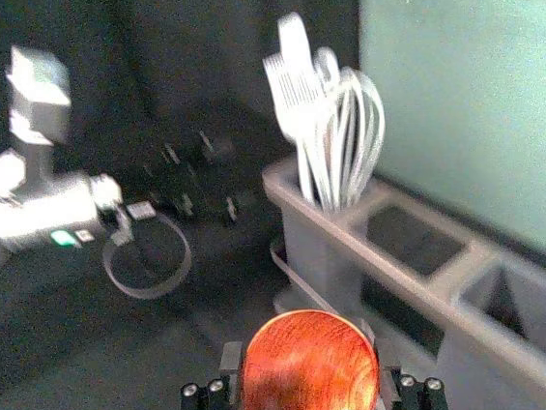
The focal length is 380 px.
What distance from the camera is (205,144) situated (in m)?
0.422

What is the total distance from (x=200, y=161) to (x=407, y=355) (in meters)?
0.287

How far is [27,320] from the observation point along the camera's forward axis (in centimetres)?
40.5

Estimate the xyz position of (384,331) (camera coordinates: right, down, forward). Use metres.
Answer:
(0.105, 0.119, 0.353)

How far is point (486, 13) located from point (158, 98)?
628 millimetres

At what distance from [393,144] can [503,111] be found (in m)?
0.277

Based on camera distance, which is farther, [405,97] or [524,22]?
[405,97]

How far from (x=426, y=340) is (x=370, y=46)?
70.7cm

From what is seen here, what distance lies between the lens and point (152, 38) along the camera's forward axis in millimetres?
724

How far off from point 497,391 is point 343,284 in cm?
14.1

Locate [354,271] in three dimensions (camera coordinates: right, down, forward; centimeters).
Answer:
(6.8, 5.5, 31.4)

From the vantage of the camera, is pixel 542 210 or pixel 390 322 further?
pixel 542 210

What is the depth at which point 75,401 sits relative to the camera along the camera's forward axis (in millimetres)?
332

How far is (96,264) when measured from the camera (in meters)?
0.467

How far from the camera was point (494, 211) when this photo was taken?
796 millimetres

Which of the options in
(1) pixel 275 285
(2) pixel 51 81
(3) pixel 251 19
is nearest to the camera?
(2) pixel 51 81

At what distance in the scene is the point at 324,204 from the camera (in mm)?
282

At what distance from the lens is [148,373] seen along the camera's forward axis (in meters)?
0.349

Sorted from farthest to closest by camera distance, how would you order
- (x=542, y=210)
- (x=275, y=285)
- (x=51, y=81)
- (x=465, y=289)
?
(x=542, y=210)
(x=275, y=285)
(x=51, y=81)
(x=465, y=289)

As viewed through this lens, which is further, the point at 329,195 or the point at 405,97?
the point at 405,97

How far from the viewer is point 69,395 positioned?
33.6cm

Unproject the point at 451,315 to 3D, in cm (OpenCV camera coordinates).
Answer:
(8.9, 5.5, 18.5)

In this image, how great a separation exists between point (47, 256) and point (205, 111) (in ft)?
1.485
